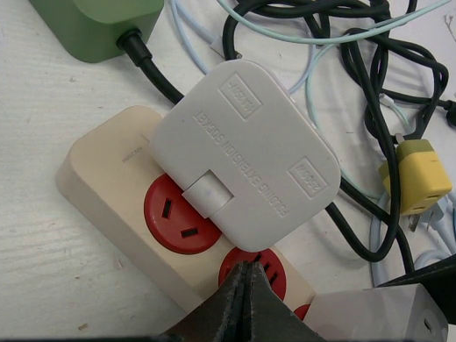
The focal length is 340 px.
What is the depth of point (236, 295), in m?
0.107
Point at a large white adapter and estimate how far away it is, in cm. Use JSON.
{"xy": [245, 149], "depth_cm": 12.3}
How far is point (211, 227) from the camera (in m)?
0.147
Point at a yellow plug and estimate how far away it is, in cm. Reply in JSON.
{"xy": [416, 175], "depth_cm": 24.3}
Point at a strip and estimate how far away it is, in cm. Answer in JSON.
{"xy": [96, 184], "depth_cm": 12.6}
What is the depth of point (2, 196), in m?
0.130
